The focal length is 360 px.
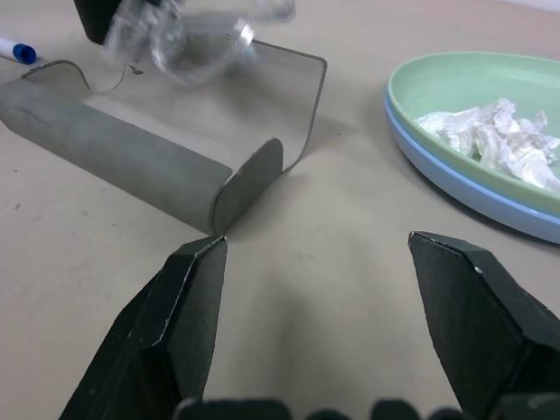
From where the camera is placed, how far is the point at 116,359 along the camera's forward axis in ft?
0.190

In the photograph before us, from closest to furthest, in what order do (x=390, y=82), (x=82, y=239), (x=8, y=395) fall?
(x=8, y=395) → (x=82, y=239) → (x=390, y=82)

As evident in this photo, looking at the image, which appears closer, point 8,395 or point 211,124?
point 8,395

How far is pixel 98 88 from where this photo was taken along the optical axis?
243 millimetres

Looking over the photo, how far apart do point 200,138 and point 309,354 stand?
13.9 centimetres

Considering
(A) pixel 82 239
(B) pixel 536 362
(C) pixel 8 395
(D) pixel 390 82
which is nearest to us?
(B) pixel 536 362

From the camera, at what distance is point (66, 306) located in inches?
5.23

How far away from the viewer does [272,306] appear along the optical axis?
5.46 inches

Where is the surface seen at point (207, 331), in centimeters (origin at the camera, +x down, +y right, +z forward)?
(2.7, -1.6, 8.1)

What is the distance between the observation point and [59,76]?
217 mm

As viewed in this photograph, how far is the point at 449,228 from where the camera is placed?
0.174 metres

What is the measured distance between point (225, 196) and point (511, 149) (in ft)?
0.502

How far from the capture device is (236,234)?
0.539 feet

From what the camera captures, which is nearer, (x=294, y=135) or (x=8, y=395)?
(x=8, y=395)

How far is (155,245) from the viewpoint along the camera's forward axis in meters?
0.156

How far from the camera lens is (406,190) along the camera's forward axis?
0.194m

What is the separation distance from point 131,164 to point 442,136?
162mm

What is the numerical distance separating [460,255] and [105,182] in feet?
0.550

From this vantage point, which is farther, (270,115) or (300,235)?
(270,115)

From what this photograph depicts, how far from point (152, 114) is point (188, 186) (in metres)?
0.103

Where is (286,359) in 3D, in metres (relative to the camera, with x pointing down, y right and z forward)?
(0.052, 0.002, 0.124)

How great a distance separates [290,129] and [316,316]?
4.48 inches

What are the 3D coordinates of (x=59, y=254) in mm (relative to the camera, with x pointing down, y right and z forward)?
(19, -93, 150)
